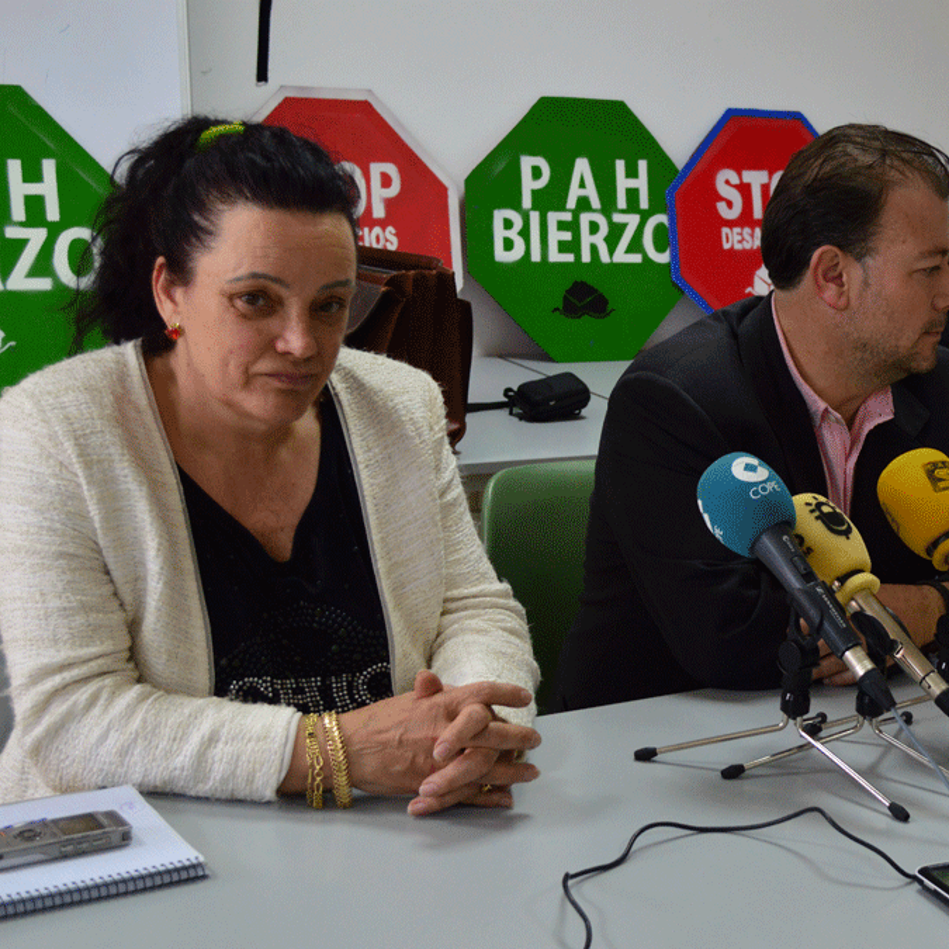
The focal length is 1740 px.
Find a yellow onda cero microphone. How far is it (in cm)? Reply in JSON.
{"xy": [945, 534], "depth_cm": 150.0}
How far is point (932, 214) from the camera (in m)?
1.868
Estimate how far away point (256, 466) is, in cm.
161.5
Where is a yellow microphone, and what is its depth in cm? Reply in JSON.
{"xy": [861, 589], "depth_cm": 137.2}
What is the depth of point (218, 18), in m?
2.707
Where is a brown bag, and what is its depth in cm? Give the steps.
Pixel: (415, 321)
Edge pixels: (369, 246), (463, 436)
Size in pixels = sqrt((463 - 369)^2 + (436 - 246)^2) = 212 px
Physical size: about 29.2 cm
Depth = focal length * physical size / size in pixels = 1740 * 29.2 / 212 = 239.7 cm
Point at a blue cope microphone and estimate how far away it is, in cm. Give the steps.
Pixel: (769, 539)
Edge pixels: (712, 461), (892, 707)
Size in pixels = sqrt((892 - 712)^2 + (707 - 461)^2) = 305 px
Physical size: about 23.7 cm
Depth = focal length * physical size / size in pixels = 1740 * 23.7 / 305 = 135.2 cm
